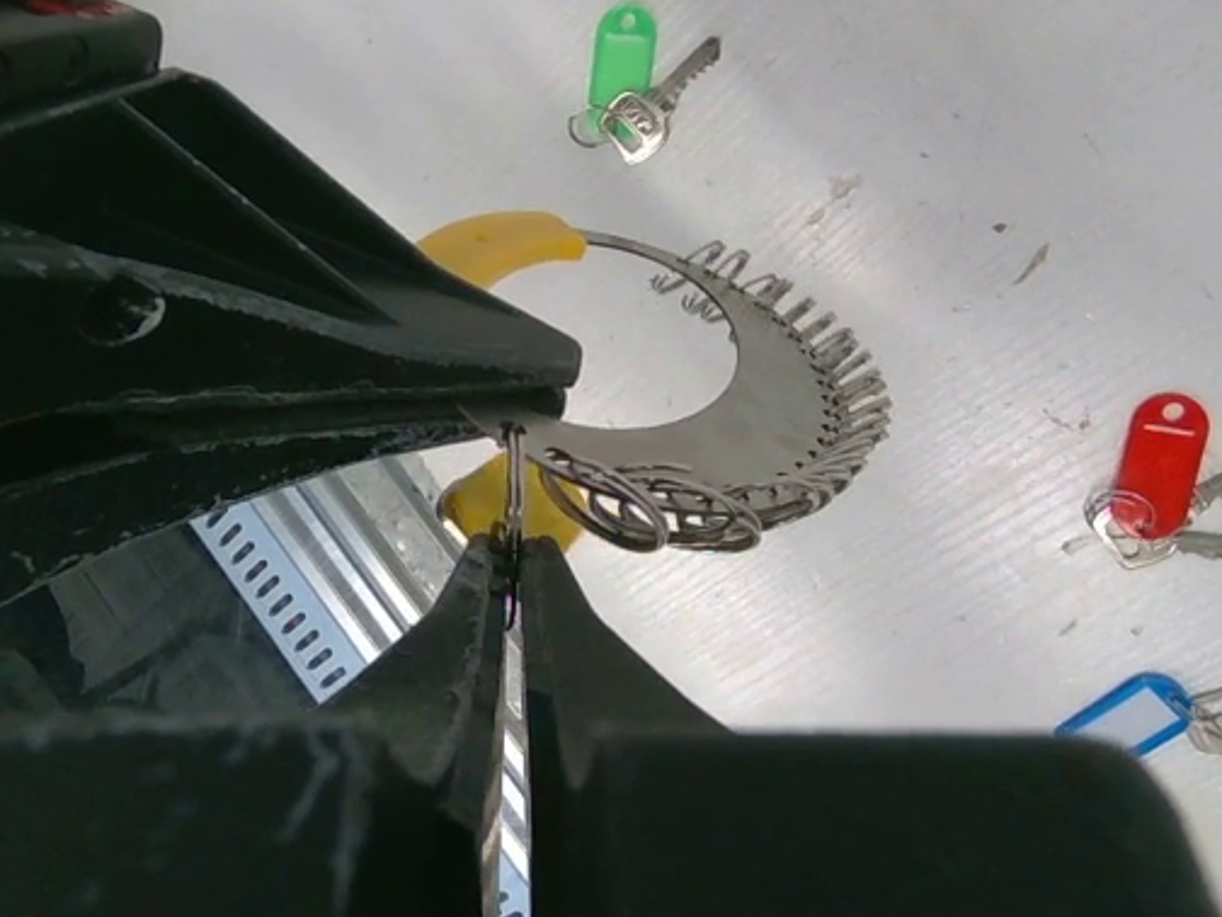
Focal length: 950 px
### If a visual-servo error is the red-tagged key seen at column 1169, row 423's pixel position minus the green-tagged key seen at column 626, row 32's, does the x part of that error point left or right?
right

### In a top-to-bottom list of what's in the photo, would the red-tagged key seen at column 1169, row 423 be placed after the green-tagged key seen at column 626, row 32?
yes

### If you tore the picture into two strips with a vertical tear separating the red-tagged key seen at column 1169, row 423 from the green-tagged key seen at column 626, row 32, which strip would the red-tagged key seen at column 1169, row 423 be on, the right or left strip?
right

